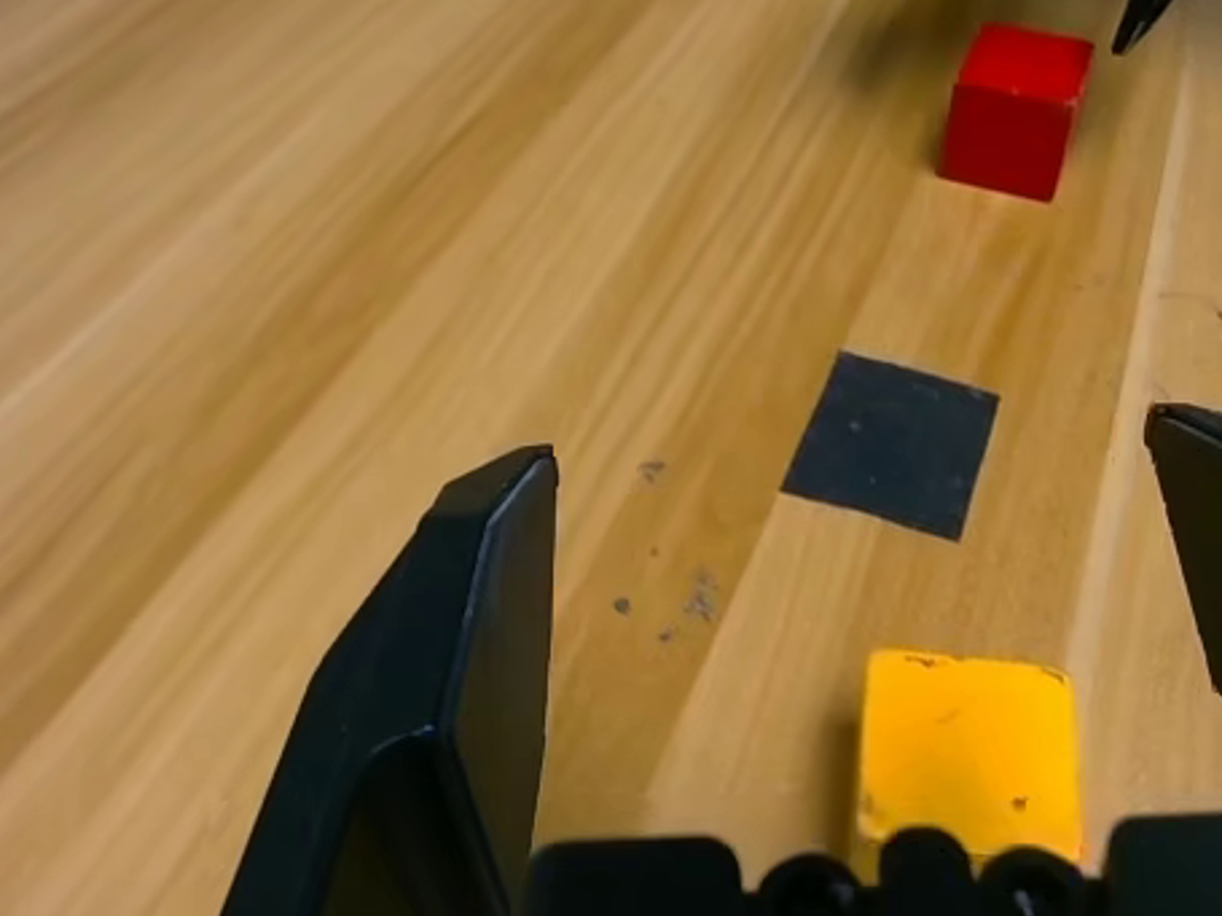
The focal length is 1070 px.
To tow the yellow block at column 968, row 737 further from the centre of the photo, which side of it should the rope be tied to, right or left?
=> Right.
To set a sponge in the opposite half of the image from the yellow block at column 968, row 737, should the robot put it in the left or right half?
=> Left.
